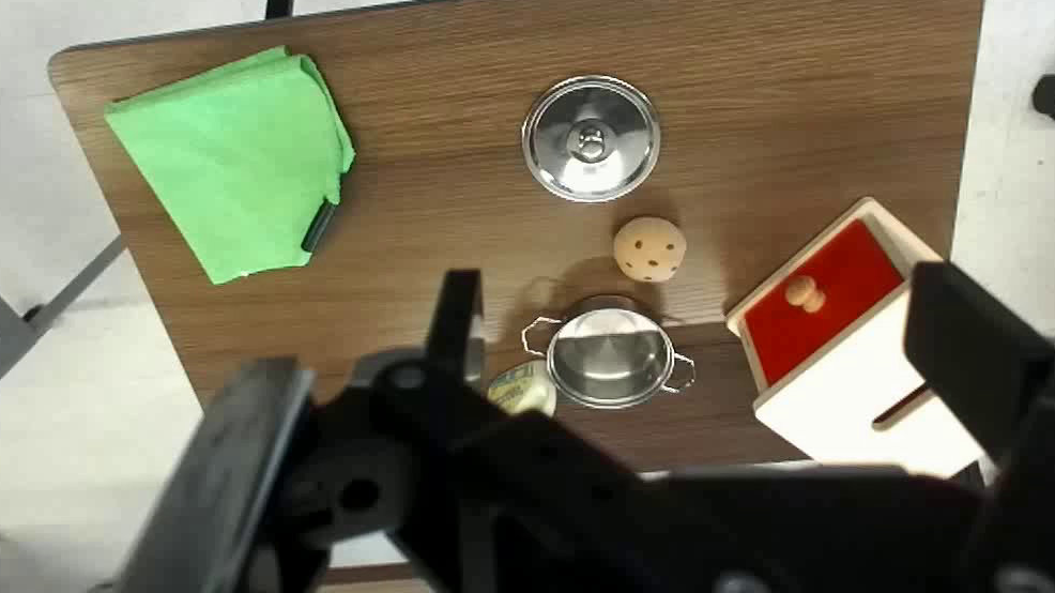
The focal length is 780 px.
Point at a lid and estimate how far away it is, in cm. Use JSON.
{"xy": [593, 138], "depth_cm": 55.4}
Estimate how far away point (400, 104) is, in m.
0.547
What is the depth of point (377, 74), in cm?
53.6
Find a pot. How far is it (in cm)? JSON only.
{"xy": [612, 356], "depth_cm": 66.2}
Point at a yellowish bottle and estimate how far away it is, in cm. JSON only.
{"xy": [526, 390], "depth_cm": 65.6}
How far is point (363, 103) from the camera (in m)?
0.547
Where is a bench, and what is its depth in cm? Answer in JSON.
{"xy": [792, 36], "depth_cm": 51.9}
